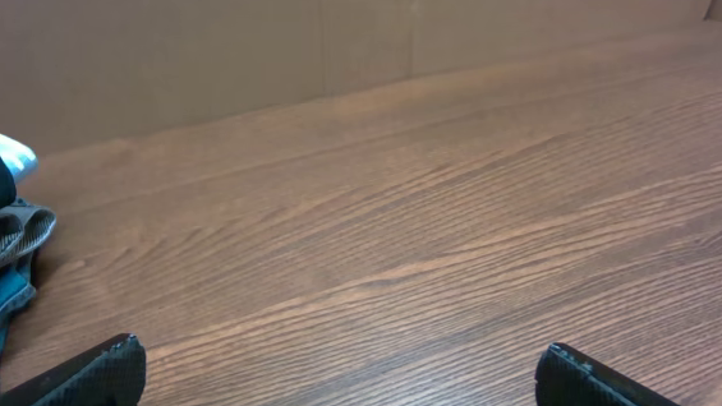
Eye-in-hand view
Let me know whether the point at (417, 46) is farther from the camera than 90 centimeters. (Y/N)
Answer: N.
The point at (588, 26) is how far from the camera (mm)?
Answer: Estimated at 762 millimeters.
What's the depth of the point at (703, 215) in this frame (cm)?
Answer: It's about 37.8 centimeters away.
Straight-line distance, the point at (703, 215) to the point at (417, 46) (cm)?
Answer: I get 43.1 centimeters.
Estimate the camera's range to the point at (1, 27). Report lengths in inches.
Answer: The depth is 17.2 inches.
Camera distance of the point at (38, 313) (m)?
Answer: It's roughly 0.308 meters from the lens.
